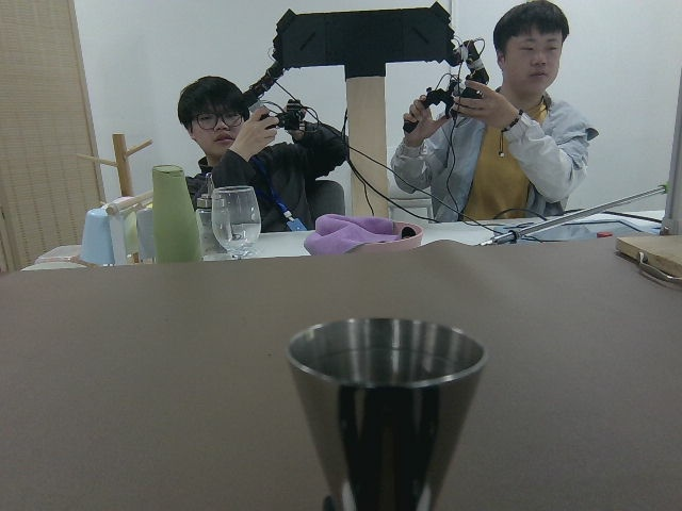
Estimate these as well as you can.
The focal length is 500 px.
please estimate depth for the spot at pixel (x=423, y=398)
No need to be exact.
13 cm
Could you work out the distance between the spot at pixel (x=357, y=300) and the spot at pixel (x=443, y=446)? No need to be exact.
38 cm
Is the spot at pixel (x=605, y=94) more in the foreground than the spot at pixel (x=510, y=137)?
No
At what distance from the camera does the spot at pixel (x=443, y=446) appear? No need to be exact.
14 cm
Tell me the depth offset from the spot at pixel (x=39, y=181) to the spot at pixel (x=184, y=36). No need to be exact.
53 cm
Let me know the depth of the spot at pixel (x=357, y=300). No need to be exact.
52 cm
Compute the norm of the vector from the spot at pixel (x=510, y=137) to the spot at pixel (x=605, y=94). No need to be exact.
164 cm
